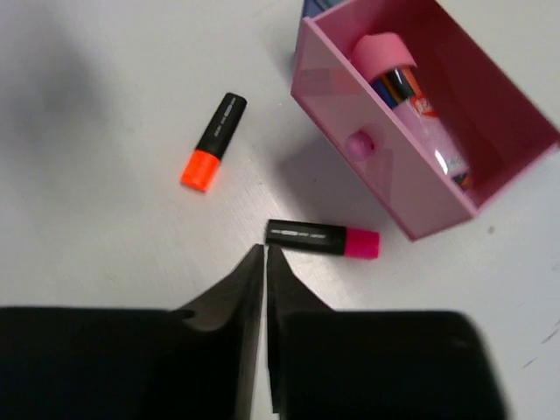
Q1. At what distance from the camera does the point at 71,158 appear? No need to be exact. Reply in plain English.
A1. Relative to the camera, the point at 71,158 sits at a depth of 0.32 metres.

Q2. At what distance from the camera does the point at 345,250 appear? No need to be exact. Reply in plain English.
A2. Relative to the camera, the point at 345,250 sits at a depth of 0.31 metres.

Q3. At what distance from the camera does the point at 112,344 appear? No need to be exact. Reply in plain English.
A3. Relative to the camera, the point at 112,344 sits at a depth of 0.03 metres.

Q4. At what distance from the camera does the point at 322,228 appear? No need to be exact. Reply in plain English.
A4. Relative to the camera, the point at 322,228 sits at a depth of 0.32 metres.

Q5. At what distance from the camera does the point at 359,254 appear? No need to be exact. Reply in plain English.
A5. Relative to the camera, the point at 359,254 sits at a depth of 0.31 metres.

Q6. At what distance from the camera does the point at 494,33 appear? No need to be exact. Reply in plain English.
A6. Relative to the camera, the point at 494,33 sits at a depth of 0.41 metres.

